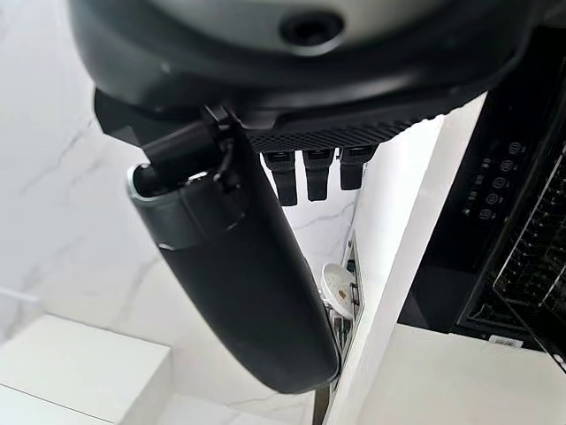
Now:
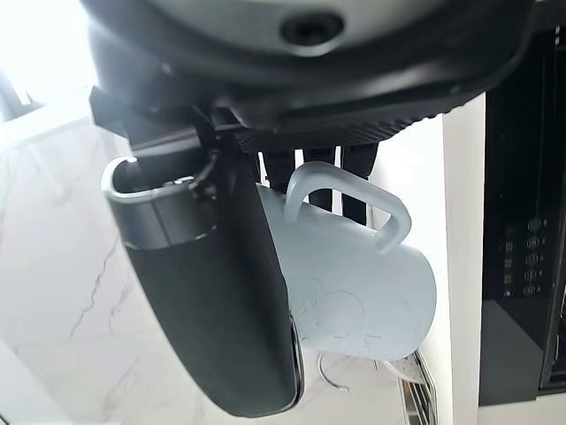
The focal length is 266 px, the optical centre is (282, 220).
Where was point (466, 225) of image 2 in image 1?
[463, 111]
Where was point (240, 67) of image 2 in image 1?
on the gripper
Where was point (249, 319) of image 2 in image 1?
on the gripper
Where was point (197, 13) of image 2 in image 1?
on the gripper
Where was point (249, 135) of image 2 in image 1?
on the gripper
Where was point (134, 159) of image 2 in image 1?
on the gripper
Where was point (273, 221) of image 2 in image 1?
out of view
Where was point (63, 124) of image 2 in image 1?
out of view
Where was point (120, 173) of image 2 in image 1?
on the gripper
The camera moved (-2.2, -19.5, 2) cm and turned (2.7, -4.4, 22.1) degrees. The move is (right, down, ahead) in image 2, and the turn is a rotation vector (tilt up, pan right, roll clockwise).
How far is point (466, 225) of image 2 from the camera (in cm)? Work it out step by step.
In image 1: (463, 111)
Lens distortion: small
Without the rotation = (463, 111) rotated by (-2.7, 4.4, -22.1) degrees = (434, 55)
Shift in y = 55 − 225 = -170 px
Pixels from centre = 55 − 220 = -165 px
Depth = (focal length × move down − pixels from centre × move ahead) ÷ shift = (266 × (-19.5) − (-165) × 2) ÷ (-170) = (-5187 − (-330)) ÷ (-170) = -4857 ÷ (-170) = 28.6 cm
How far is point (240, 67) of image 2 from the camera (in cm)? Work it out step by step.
In image 1: it moves with the camera, so can't triangulate
Depth by eye ≈ 4.6 cm
